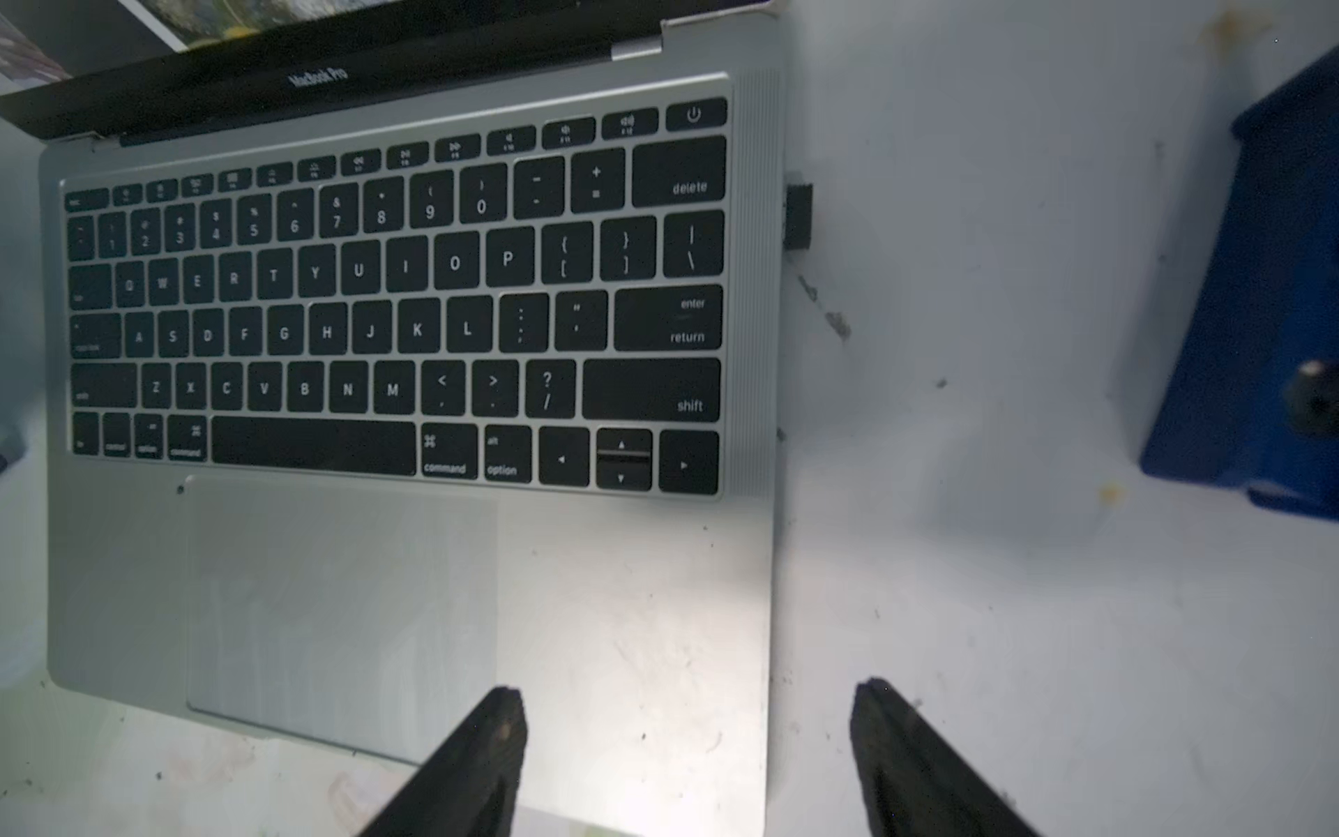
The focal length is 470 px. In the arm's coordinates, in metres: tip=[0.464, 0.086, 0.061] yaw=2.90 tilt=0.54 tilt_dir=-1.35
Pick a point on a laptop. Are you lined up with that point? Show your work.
Laptop: at (630, 616)
Spot straight below the gripper: (717, 621)
Gap right in the picture ~ -0.026 m
Gap up in the picture ~ -0.001 m
Picture right, in the arm's axes = (cos(yaw), sin(yaw)) = (cos(2.90), sin(2.90)) = (-0.971, 0.239)
Picture up, in the arm's axes = (-sin(yaw), cos(yaw)) = (-0.239, -0.971)
Move = gap right * picture right + gap up * picture up = -0.026 * (-0.971, 0.239) + (-0.001) * (-0.239, -0.971) = (0.025, -0.005) m
New position = tip + move = (0.464, 0.086) + (0.025, -0.005) = (0.489, 0.081) m
Length of the move = sqrt(0.025**2 + (-0.005)**2) = 0.025 m
Lined up (within 0.02 m)? 0.025 >= 0.02, so no
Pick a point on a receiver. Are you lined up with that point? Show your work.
Receiver: at (798, 217)
Spot straight below the gripper: (717, 621)
Gap right in the picture ~ 0.022 m
Gap up in the picture ~ 0.105 m
Picture right, in the arm's axes = (cos(yaw), sin(yaw)) = (cos(2.90), sin(2.90)) = (-0.971, 0.239)
Picture up, in the arm's axes = (-sin(yaw), cos(yaw)) = (-0.239, -0.971)
Move = gap right * picture right + gap up * picture up = 0.022 * (-0.971, 0.239) + 0.105 * (-0.239, -0.971) = (-0.046, -0.097) m
New position = tip + move = (0.464, 0.086) + (-0.046, -0.097) = (0.418, -0.011) m
Length of the move = sqrt((-0.046)**2 + (-0.097)**2) = 0.107 m
Lined up (within 0.02 m)? 0.107 >= 0.02, so no
